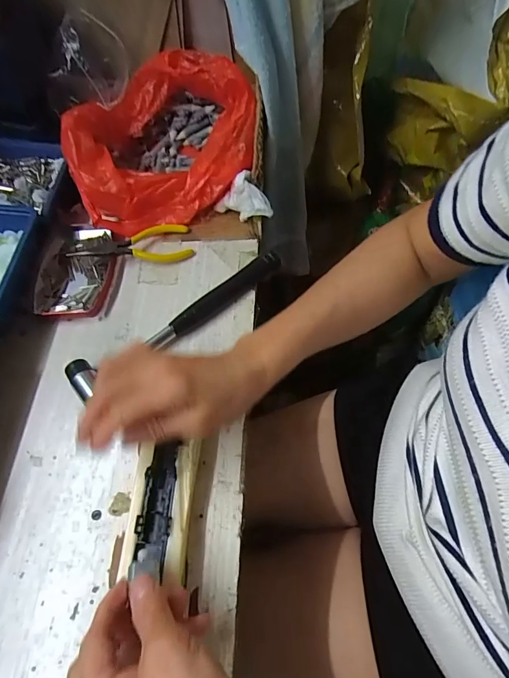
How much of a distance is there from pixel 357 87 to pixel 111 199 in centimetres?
32.2

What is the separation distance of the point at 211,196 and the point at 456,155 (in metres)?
0.34

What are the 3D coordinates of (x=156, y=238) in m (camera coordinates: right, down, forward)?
(-0.113, -0.115, 0.455)

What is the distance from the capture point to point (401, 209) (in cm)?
64.7

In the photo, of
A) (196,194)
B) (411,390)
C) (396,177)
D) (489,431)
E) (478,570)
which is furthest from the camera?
(396,177)

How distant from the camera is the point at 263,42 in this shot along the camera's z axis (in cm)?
39.7

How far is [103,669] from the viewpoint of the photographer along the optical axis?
202 mm

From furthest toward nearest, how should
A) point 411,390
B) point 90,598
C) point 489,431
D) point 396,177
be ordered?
point 396,177 → point 411,390 → point 90,598 → point 489,431

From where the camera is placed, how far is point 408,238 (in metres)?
0.33

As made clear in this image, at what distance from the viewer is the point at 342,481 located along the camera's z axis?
0.45 m

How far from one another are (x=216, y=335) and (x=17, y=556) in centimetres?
24.2

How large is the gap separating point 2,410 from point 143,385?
205 mm

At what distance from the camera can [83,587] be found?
0.970 ft

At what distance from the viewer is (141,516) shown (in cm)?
29.6

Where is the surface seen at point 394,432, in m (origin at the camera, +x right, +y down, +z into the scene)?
(0.134, 0.090, 0.384)

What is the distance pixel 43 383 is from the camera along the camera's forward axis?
383 millimetres

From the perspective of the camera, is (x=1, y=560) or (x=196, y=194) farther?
(x=196, y=194)

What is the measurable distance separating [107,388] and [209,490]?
0.407 feet

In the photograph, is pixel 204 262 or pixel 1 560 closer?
pixel 1 560

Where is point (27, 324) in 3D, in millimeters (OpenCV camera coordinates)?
(-238, -15, 416)

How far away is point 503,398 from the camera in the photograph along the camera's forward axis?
21.6cm

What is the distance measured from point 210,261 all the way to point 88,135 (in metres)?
0.19

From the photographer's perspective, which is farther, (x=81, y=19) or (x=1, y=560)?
(x=81, y=19)
